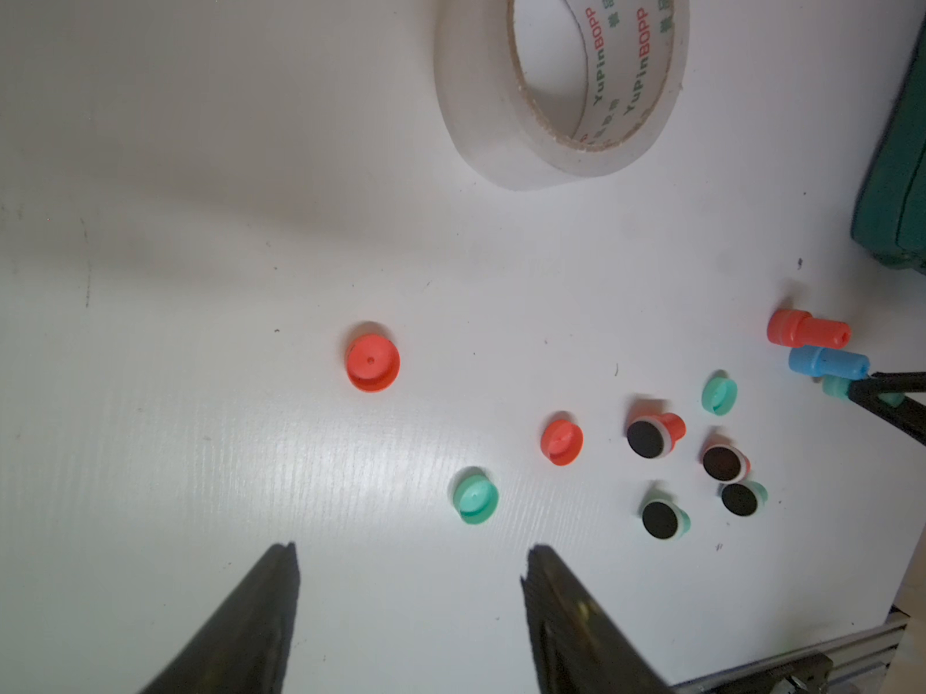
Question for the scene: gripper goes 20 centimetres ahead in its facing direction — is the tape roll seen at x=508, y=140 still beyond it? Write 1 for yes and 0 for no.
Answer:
0
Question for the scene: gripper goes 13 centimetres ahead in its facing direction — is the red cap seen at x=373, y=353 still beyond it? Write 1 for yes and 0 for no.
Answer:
0
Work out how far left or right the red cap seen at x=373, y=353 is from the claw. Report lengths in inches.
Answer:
left: 0.7
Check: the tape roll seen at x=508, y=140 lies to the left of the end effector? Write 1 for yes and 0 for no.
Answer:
0
